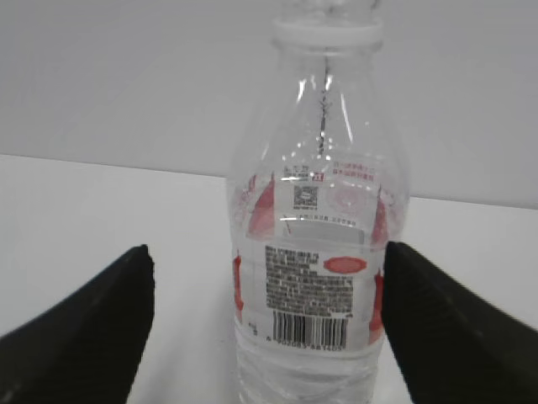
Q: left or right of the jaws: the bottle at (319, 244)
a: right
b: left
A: a
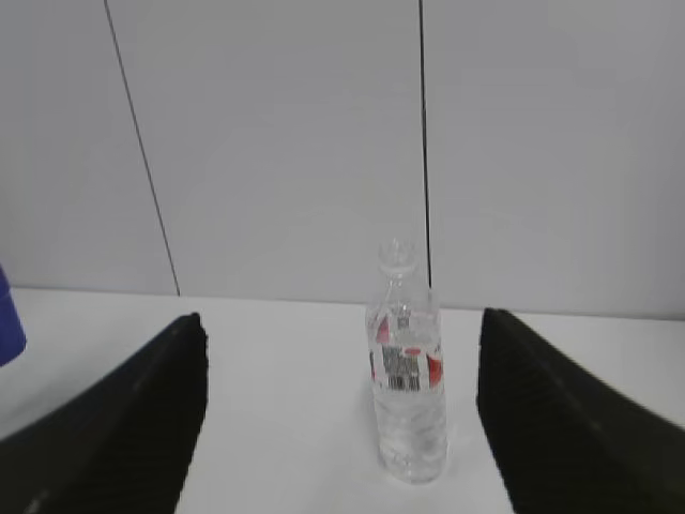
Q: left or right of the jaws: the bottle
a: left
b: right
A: b
